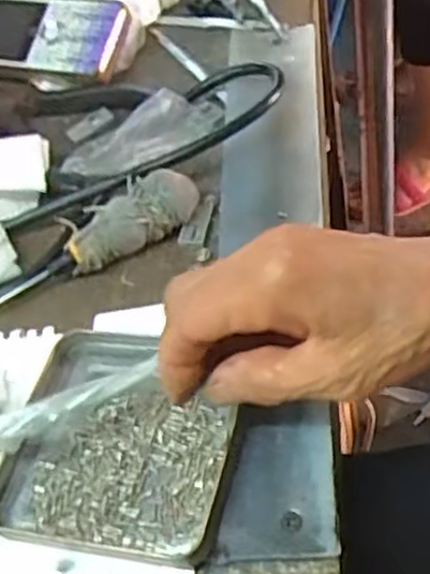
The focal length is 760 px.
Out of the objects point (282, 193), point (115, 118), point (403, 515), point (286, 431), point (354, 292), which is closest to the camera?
point (354, 292)

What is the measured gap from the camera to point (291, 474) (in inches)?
11.56

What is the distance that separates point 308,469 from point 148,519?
6.5 cm

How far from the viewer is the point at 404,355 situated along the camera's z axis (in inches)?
9.74

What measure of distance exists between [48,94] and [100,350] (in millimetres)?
199

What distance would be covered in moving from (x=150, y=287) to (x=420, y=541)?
0.578ft

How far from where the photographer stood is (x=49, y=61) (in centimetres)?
49.3

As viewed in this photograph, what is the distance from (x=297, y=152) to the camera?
1.361 feet

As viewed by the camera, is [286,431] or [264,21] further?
[264,21]

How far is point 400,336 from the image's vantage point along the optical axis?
0.804 ft

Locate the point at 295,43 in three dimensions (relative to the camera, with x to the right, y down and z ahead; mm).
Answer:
(50, -150, 478)

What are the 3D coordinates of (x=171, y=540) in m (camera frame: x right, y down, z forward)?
(-0.017, 0.096, 0.286)

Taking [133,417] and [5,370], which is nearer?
[133,417]

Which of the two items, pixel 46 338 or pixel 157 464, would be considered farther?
pixel 46 338

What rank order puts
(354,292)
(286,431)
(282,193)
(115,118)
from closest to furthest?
(354,292) < (286,431) < (282,193) < (115,118)

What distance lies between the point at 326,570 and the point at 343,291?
0.107 m

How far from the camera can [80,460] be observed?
1.053 feet

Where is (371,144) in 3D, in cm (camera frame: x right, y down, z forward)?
(17.3, -15.7, 83.8)

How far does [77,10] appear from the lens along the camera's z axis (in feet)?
1.649

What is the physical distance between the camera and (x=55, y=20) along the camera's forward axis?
0.503 meters

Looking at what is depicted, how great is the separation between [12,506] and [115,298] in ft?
0.360

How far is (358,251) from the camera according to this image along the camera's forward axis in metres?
0.254

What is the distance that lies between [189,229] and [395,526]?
179 millimetres
